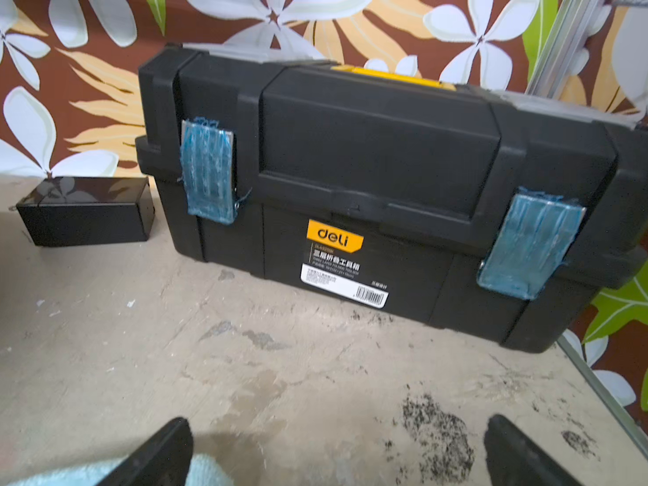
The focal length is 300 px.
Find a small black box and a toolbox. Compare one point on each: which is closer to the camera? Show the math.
Small black box: pixel (76, 210), depth ≈ 30.2 cm
Toolbox: pixel (462, 206), depth ≈ 21.8 cm
Comparison: 21.8 < 30.2
Answer: toolbox
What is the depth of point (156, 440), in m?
0.08
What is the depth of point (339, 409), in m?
0.22
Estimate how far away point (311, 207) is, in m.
0.25
